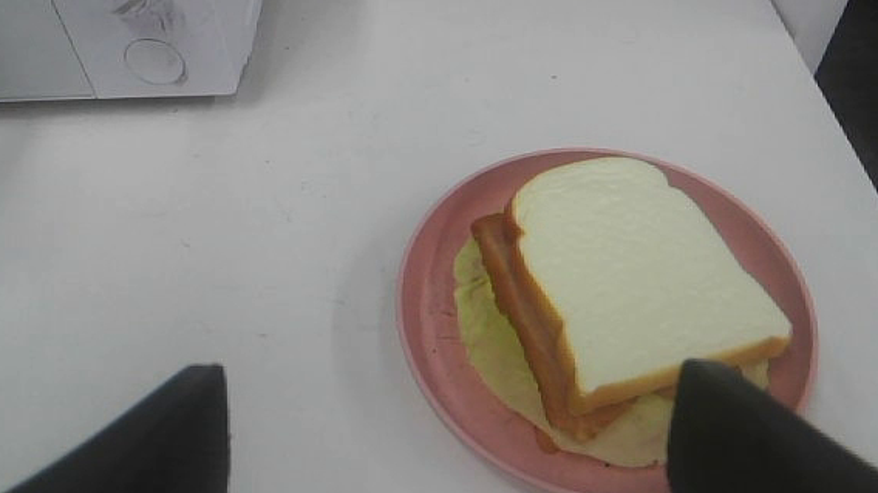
[request] Would lining up on the sandwich seen at (628, 295) mean heading right? Answer yes or no.
[reply] Yes.
[request] Along the gripper's pointing direction, how far is the fingertip plane from the sandwich seen at (628, 295), in centimetres?
[reply] 22.1 cm.
[request] Looking down the gripper's axis, how far ahead of the tips is the pink plate seen at (421, 325), in centimetres?
[reply] 25.4 cm.
